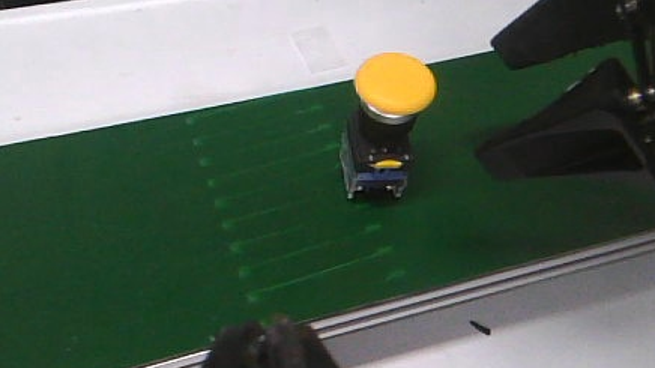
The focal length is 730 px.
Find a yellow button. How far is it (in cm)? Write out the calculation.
Location: (394, 81)
Edges: (355, 84), (434, 84)
Span in pixels = 434 - 355 = 79 px
True span ≈ 3.7 cm
Distance from the camera = focal length × true span / span in pixels = 730 × 3.7 / 79 = 34.2 cm
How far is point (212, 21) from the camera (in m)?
0.577
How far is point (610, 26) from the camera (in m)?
0.337
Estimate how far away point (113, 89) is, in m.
0.528
